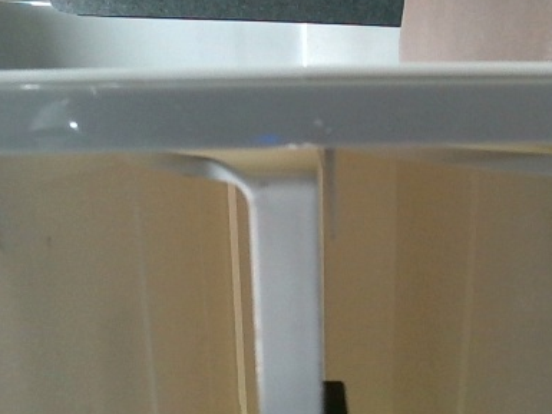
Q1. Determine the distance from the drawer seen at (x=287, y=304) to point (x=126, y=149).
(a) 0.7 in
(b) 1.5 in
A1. b

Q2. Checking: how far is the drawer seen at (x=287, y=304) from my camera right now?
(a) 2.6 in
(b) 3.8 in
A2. b

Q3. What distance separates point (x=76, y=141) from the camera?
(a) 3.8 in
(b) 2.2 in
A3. a

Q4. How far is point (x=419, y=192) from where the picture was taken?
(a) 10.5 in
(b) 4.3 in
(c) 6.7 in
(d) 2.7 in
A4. a

